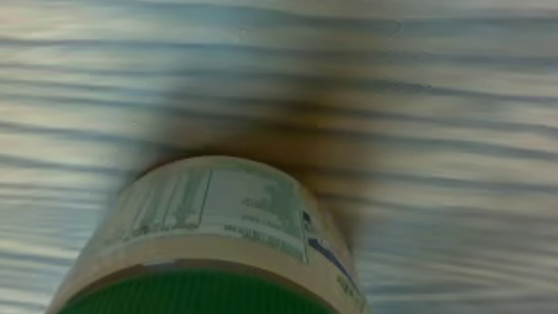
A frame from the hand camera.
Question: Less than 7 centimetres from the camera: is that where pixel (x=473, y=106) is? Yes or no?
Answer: no

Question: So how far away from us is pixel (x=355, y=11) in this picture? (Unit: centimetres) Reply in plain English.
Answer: Around 13.6 centimetres.

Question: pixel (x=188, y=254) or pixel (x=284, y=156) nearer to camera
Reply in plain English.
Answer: Pretty sure it's pixel (x=188, y=254).

